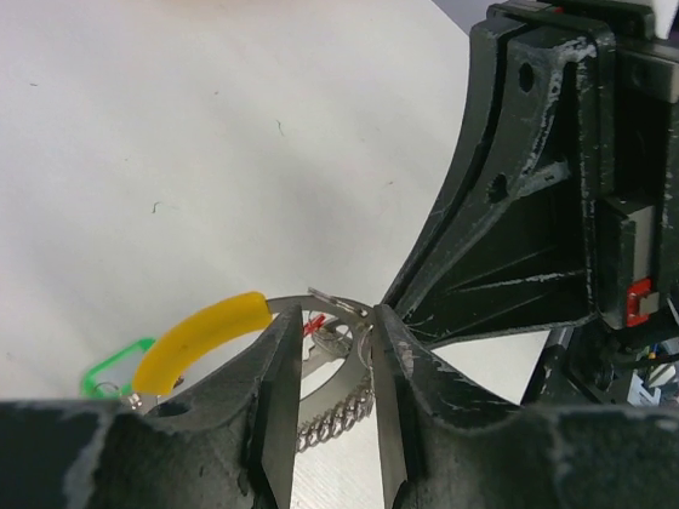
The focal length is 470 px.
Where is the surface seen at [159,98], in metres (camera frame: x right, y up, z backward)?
(-0.139, 0.120, -0.363)

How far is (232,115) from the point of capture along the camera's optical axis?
1.272ft

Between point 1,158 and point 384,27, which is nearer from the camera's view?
point 1,158

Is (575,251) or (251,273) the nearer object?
(575,251)

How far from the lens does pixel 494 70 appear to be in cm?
14.1

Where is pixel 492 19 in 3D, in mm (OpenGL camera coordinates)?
(49, 75, -150)

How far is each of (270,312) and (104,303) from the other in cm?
15.7

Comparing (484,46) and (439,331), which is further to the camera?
(439,331)

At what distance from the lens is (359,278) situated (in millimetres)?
372

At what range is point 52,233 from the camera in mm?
285

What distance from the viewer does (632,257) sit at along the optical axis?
142mm

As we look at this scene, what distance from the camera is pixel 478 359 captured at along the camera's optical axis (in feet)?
1.281

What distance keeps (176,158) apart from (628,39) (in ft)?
0.982

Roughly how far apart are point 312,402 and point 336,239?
0.204m

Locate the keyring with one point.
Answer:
[205, 338]

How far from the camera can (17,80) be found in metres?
0.318

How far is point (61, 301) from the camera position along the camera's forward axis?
10.65 inches

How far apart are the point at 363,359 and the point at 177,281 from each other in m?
0.171
